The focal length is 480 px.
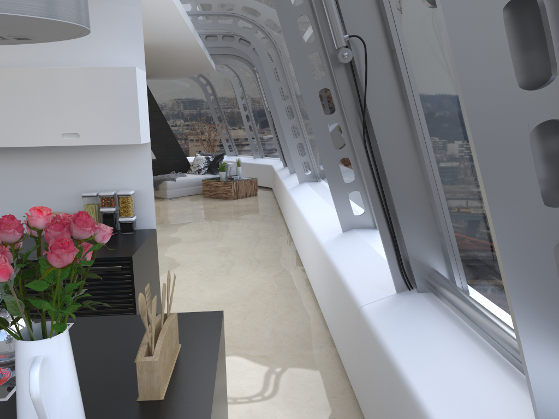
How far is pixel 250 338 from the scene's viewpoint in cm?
376

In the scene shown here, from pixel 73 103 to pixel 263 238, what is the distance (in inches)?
164

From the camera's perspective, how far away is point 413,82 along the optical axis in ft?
7.47

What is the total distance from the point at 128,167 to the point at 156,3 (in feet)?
7.47

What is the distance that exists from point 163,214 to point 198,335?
7.62 m

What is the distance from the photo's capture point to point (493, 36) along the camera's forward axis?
3.67 feet

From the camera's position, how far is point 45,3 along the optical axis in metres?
1.36

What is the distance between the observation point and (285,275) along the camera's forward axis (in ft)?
17.4

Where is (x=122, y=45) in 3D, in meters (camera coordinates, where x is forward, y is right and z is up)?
(3.52, -1.14, 1.19)

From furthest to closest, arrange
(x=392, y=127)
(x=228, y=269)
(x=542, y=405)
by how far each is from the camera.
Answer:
(x=228, y=269), (x=392, y=127), (x=542, y=405)

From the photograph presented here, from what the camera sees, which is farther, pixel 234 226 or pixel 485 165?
pixel 234 226

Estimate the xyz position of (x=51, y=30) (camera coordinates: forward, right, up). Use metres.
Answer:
(1.52, -0.72, 0.56)

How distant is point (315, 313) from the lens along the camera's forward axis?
4.21 m

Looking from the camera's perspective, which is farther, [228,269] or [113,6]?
[228,269]

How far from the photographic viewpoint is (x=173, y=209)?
971 centimetres

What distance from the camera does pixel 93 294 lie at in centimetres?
300

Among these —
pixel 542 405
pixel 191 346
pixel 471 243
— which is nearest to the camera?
pixel 542 405

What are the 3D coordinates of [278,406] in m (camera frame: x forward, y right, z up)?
(2.85, -0.01, -1.16)

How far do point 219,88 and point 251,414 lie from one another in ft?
39.1

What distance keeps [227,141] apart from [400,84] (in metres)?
12.2

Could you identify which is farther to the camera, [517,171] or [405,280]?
[405,280]

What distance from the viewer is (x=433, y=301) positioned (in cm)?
244

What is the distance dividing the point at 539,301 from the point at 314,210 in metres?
4.15
